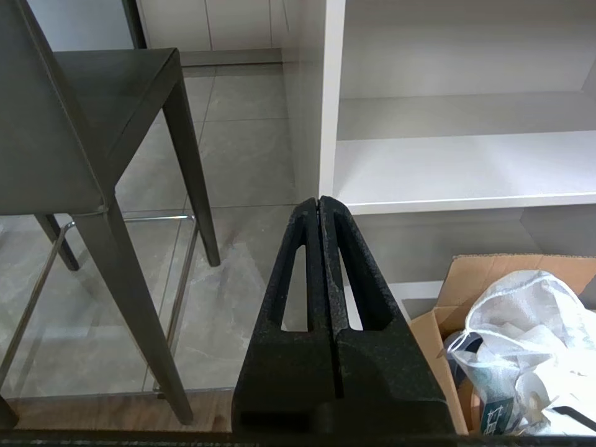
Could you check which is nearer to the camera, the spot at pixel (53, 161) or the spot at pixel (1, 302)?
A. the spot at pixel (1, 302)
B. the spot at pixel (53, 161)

B

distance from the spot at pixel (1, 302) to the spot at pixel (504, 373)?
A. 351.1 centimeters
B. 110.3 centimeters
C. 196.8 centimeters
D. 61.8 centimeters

B

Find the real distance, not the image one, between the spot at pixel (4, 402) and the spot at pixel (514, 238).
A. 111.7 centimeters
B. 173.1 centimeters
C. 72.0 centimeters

A

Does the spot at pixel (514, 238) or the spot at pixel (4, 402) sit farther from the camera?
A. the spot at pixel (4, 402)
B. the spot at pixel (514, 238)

B

